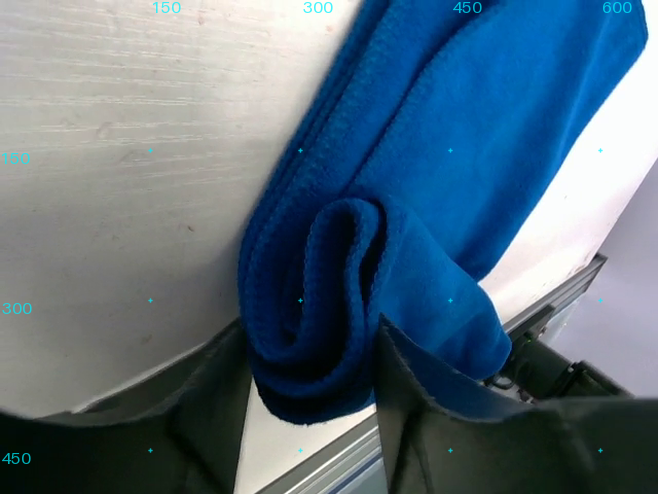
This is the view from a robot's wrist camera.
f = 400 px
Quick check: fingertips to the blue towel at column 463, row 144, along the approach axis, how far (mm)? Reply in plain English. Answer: That'd be 61mm.
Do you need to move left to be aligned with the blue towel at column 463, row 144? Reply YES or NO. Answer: NO.
